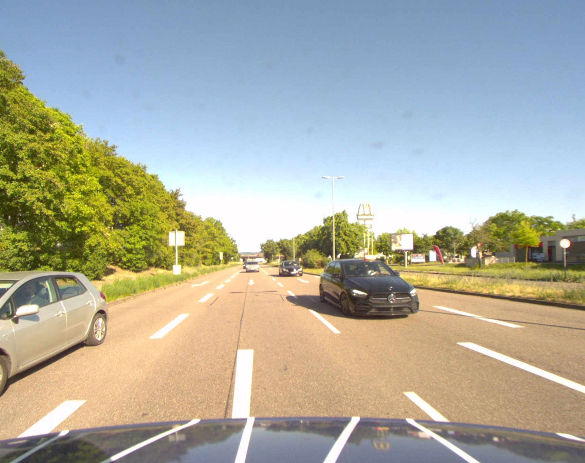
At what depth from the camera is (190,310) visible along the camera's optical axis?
10.3 meters

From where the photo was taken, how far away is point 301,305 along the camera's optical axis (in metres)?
11.1

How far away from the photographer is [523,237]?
108 ft

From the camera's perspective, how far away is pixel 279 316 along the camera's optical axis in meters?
8.95

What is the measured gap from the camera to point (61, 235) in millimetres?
14353

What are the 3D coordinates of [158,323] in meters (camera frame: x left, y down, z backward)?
(3.84, 2.58, -8.14)

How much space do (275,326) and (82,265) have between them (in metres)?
15.0

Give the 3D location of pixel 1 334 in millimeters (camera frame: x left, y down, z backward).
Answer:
(3616, 1254, -3283)

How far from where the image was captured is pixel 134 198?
28205 millimetres

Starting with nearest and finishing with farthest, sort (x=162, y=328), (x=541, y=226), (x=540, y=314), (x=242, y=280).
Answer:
(x=162, y=328), (x=540, y=314), (x=242, y=280), (x=541, y=226)

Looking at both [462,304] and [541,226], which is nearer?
[462,304]

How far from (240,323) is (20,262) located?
1126 cm

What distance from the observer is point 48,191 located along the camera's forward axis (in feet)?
39.9

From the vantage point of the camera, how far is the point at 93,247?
17.3 m

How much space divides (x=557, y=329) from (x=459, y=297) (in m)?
5.73

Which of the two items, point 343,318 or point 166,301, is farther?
point 166,301

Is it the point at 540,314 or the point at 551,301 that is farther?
the point at 551,301

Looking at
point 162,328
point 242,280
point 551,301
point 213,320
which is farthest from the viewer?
point 242,280

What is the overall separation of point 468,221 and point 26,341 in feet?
147

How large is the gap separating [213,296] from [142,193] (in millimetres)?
19112

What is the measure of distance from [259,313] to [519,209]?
7977 centimetres

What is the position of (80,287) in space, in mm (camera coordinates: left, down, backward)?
(4005, 1016, -5250)

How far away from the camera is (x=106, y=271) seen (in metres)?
22.4
